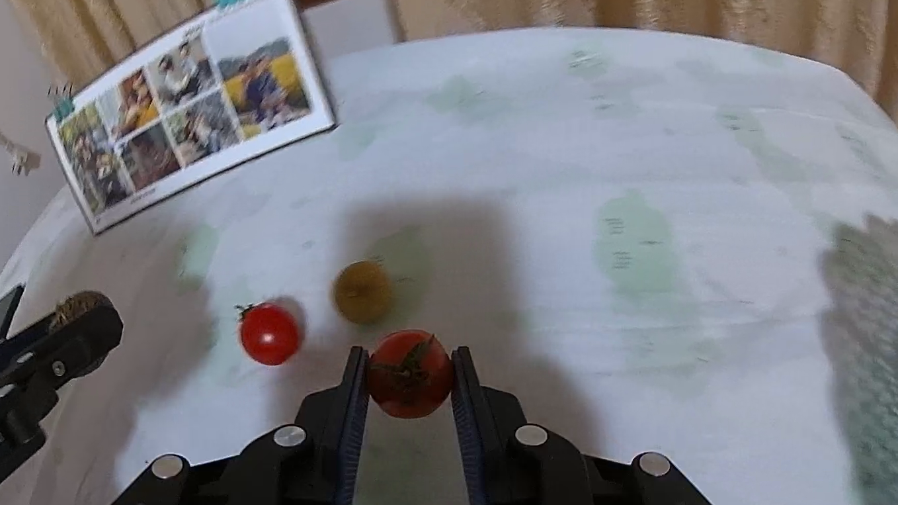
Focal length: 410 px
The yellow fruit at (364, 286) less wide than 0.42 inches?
No

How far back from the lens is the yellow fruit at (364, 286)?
~6.9 inches

